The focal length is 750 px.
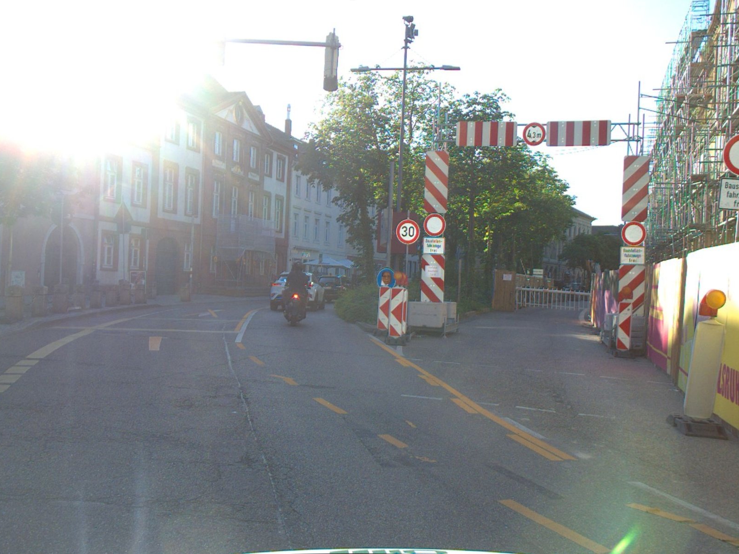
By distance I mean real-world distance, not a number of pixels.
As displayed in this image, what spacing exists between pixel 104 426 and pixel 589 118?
15.7m

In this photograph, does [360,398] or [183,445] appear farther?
[360,398]

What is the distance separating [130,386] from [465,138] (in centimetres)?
1312

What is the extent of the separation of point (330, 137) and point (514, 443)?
3082cm

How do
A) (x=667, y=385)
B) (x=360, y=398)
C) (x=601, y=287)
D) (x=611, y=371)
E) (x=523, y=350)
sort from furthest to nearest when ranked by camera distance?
(x=601, y=287) → (x=523, y=350) → (x=611, y=371) → (x=667, y=385) → (x=360, y=398)

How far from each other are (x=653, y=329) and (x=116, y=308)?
15928 millimetres

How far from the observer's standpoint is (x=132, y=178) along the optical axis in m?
39.3

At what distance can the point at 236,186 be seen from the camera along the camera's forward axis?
168ft

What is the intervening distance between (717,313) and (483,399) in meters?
3.10

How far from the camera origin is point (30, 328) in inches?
622

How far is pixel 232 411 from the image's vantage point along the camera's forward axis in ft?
25.0

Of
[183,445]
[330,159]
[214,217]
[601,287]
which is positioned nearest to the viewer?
[183,445]

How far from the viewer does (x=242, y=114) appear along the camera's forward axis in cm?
5114

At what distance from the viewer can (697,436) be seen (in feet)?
24.8

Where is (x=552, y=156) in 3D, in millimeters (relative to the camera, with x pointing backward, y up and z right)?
(-54758, 8405, 13344)

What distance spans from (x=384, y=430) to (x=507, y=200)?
37.2 m

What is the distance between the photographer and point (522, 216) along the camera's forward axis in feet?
163

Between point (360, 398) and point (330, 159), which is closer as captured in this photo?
point (360, 398)

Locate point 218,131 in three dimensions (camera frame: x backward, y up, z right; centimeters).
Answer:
(-4815, 900, -982)

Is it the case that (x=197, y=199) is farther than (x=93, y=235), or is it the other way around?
(x=197, y=199)

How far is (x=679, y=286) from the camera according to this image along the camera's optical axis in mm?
13000

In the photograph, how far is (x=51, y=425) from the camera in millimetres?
6655

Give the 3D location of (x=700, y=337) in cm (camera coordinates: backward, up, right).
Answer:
(-816, -62, 358)
